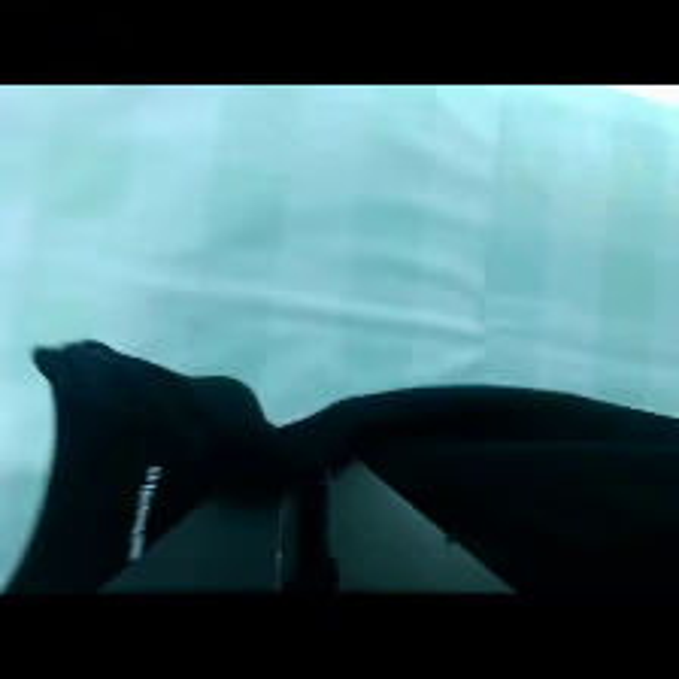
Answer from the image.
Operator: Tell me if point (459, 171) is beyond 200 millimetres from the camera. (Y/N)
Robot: Y.
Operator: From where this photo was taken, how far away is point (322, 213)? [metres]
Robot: 0.379
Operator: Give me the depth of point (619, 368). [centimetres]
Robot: 42.5
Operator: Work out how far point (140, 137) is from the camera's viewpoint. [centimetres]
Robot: 35.5
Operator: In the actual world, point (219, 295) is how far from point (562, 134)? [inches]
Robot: 8.8
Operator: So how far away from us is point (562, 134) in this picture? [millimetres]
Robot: 424
